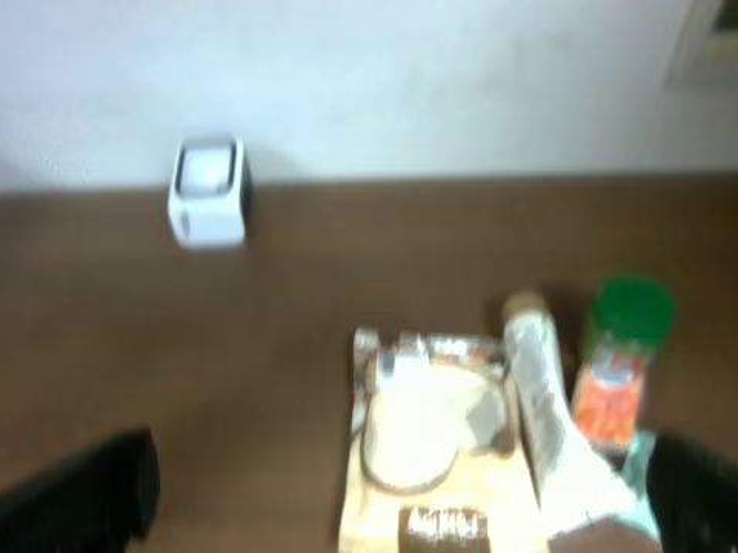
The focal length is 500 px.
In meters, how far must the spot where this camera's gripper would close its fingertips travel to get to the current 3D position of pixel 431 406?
0.36

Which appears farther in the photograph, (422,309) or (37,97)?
(37,97)

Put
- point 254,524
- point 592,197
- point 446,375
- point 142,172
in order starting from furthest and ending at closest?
point 142,172, point 592,197, point 446,375, point 254,524

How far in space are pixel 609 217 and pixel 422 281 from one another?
27.2 centimetres

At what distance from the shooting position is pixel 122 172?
0.75 metres

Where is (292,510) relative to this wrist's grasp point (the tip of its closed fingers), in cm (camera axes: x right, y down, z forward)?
(-6.5, 15.5, 31.0)

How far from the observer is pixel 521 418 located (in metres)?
0.43

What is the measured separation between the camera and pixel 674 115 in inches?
24.94

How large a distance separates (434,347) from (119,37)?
1.717ft

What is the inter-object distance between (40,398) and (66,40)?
0.42m

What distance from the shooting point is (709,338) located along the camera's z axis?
0.49 m

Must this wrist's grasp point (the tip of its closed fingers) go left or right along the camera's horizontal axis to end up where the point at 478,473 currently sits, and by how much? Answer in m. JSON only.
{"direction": "right", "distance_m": 0.085}

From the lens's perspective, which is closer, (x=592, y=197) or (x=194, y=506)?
(x=194, y=506)

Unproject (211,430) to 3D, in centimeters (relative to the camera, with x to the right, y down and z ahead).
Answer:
(-14.3, 14.1, 46.1)

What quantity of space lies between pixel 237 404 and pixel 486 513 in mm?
245

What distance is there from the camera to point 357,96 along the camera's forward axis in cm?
64.2

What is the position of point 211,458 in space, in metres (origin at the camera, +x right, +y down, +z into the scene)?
(-0.137, 0.160, 0.442)

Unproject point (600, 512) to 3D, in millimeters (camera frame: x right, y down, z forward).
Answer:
(172, 176, 362)

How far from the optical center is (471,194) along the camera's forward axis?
0.69 m

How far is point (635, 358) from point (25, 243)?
2.434 ft

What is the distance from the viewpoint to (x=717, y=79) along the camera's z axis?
1.945ft

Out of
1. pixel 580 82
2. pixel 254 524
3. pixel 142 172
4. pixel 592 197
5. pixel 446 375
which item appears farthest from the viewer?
pixel 142 172

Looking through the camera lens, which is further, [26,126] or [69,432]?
[26,126]

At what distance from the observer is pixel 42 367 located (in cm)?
52.7

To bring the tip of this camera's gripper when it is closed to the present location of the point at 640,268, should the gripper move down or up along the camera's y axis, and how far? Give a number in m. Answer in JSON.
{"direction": "up", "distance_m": 0.044}

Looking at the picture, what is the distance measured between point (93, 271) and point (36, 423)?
0.21m

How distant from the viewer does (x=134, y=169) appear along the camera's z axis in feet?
2.44
